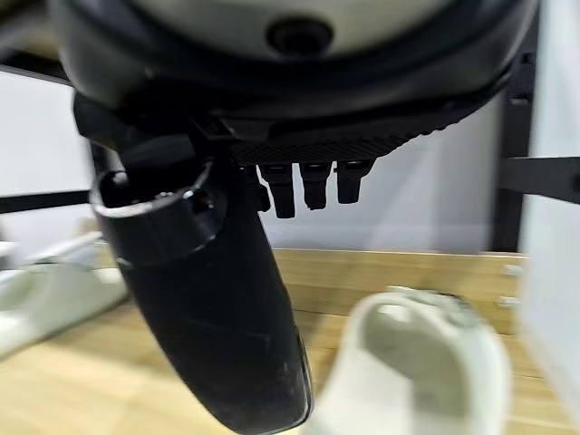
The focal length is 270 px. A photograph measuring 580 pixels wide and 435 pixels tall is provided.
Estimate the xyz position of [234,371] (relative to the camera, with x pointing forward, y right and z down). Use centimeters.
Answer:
(7.3, -1.4, 3.8)

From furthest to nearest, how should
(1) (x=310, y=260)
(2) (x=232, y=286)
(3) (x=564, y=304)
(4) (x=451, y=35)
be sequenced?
(1) (x=310, y=260), (3) (x=564, y=304), (2) (x=232, y=286), (4) (x=451, y=35)

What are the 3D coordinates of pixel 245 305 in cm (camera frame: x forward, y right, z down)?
(6.8, -1.1, 2.0)

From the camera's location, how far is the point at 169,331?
65mm

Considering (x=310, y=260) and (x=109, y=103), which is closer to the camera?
(x=109, y=103)

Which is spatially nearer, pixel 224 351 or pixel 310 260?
pixel 224 351

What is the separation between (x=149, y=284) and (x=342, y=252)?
28.3cm

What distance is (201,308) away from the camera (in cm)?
6.3

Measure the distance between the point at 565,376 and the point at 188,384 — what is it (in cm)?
31.1

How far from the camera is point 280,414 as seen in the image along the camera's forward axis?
0.086 metres

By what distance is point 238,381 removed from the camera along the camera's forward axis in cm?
7.5

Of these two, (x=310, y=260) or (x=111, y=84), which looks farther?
(x=310, y=260)

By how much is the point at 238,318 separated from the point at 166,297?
0.058 ft

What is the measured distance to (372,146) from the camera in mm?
73

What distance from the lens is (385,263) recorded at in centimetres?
30.9

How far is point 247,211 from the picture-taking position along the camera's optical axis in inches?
2.63

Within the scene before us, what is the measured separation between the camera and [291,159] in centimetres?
7.6

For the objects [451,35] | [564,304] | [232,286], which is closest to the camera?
[451,35]

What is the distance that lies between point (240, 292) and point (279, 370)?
0.100ft

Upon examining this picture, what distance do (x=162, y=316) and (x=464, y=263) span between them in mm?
307

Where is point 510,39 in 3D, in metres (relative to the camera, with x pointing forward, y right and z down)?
(0.043, 0.035, -0.030)

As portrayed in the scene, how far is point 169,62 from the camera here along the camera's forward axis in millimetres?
46
